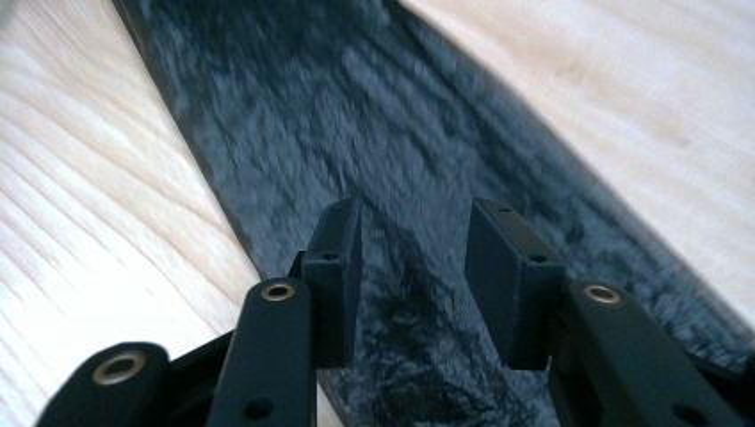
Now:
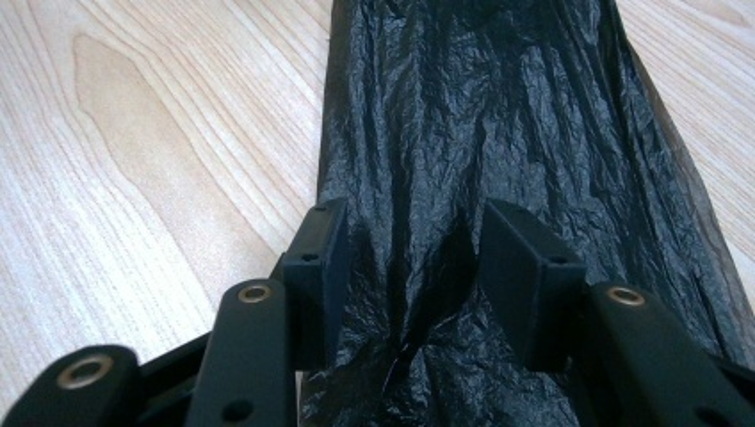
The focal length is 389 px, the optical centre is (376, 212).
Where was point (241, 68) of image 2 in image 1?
out of view
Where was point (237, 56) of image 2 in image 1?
out of view
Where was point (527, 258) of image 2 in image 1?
on the gripper
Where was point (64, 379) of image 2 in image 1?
on the gripper
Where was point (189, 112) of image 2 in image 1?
out of view
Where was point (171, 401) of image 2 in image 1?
on the gripper
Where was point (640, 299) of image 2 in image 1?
on the gripper
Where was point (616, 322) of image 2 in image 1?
on the gripper
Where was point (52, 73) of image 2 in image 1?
out of view
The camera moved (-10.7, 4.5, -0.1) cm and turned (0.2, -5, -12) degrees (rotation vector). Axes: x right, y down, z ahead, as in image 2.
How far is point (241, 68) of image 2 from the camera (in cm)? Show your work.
Match in image 1: out of view, so can't triangulate
Depth ≈ 14.0 cm
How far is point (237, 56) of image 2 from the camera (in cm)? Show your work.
Match in image 1: out of view, so can't triangulate
Depth ≈ 14.2 cm
